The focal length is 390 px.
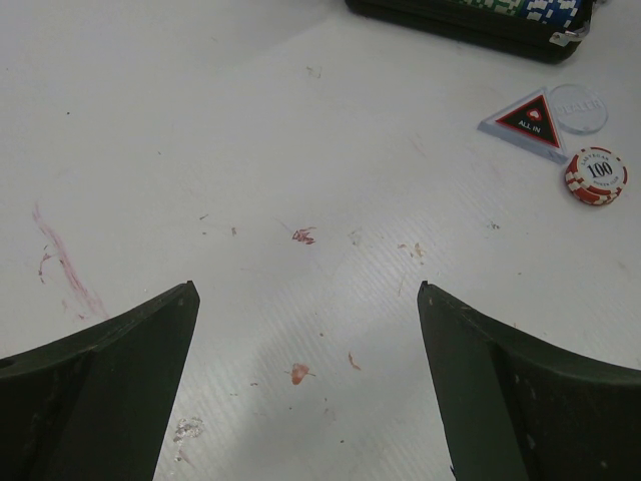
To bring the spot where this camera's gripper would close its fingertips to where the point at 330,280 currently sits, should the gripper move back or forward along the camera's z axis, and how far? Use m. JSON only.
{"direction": "forward", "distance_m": 0.117}

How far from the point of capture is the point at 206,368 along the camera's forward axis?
9.54 inches

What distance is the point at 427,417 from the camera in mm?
235

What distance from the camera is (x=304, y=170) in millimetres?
297

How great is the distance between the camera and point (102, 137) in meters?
0.302

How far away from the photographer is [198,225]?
27.8 cm

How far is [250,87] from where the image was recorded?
0.325m

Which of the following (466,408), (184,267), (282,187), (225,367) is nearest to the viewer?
(466,408)

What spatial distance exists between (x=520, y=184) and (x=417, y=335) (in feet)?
0.475

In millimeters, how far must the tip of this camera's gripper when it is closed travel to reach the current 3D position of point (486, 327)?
69

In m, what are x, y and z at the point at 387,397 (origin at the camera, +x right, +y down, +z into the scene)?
(0.039, 0.093, 0.239)

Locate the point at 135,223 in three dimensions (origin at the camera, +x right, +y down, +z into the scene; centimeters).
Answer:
(-13.3, -1.5, 27.7)

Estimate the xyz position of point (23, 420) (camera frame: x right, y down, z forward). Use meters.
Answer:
(-0.050, 0.029, 0.065)

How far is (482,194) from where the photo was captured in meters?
0.294

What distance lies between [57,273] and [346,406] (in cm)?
21.0

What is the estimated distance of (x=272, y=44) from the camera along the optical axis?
1.126 ft

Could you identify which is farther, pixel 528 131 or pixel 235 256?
pixel 528 131

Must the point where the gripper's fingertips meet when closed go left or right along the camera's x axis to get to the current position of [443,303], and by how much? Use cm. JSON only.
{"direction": "right", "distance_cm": 4.4}

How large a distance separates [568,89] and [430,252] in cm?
20.0

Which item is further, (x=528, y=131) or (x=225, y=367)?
(x=528, y=131)

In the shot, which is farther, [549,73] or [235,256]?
[549,73]

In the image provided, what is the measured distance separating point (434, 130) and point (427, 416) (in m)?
0.212

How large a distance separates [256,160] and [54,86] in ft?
0.605

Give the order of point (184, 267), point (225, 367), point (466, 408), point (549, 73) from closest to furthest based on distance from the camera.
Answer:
point (466, 408) → point (225, 367) → point (184, 267) → point (549, 73)

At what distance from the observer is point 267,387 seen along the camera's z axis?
9.40 inches

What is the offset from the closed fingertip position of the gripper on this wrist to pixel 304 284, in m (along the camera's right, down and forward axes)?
(-0.006, 0.007, 0.115)

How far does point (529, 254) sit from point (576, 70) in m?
0.190
